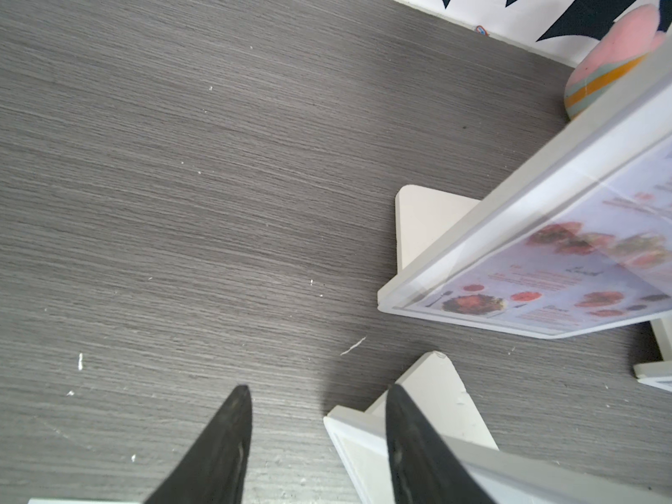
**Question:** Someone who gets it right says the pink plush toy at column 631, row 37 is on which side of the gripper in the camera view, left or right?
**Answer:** right

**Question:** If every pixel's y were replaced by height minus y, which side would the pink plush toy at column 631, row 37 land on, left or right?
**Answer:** right

